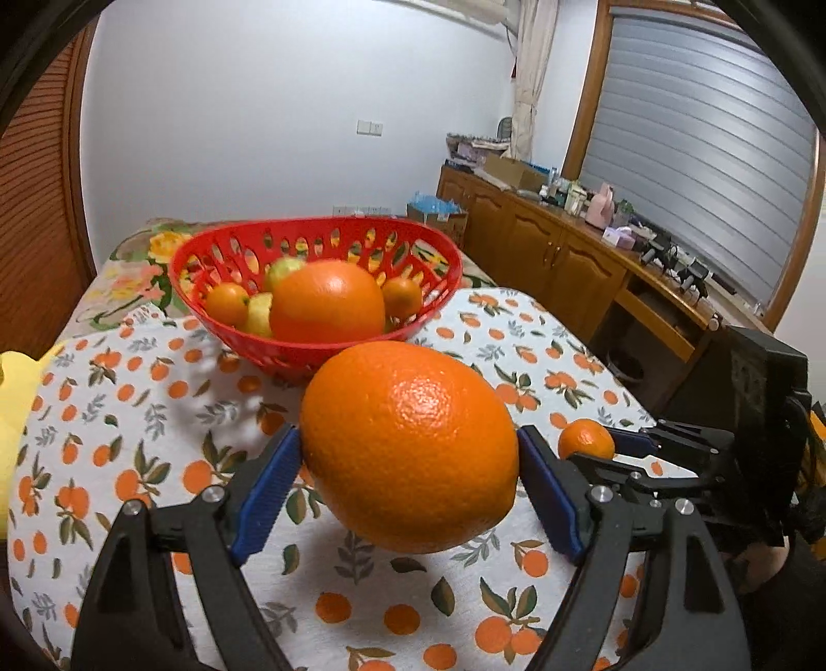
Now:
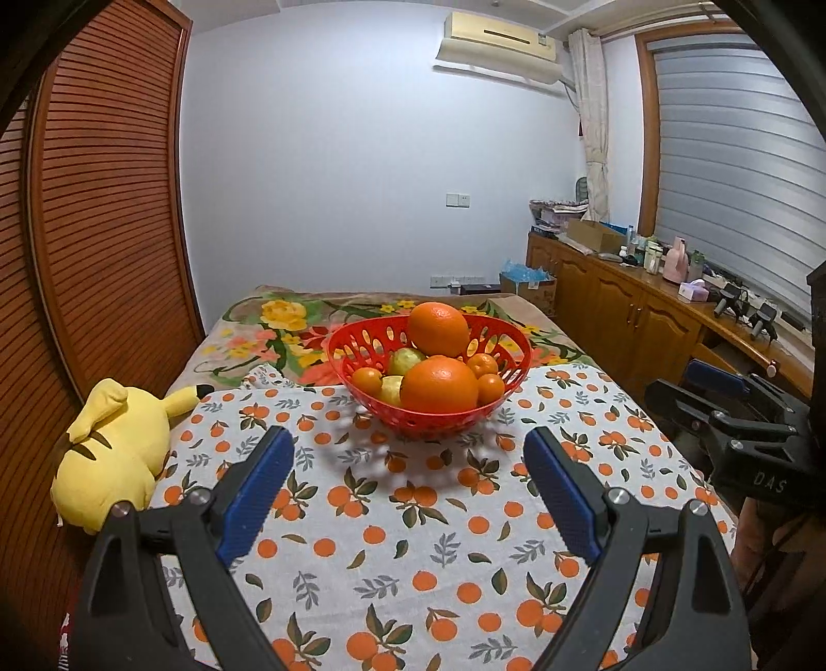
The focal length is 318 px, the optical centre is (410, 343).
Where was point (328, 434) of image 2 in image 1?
[185, 383]
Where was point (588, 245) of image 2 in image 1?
[506, 181]
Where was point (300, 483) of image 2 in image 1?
[149, 459]
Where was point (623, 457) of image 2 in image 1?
[577, 405]
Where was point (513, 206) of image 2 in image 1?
[428, 137]
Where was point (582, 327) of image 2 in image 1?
[493, 261]
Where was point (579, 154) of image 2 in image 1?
[508, 94]
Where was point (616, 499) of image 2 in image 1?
on the gripper
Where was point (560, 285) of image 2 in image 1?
[471, 219]
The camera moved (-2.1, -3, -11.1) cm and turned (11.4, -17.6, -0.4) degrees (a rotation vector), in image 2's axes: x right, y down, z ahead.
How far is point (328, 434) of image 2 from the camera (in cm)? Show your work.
Same point in image 1: (185, 383)
Lens distortion: too large to triangulate
Depth ≈ 38.0 cm
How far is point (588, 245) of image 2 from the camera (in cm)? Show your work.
Same point in image 1: (506, 181)
Lens distortion: too large to triangulate
Depth ≈ 162.8 cm
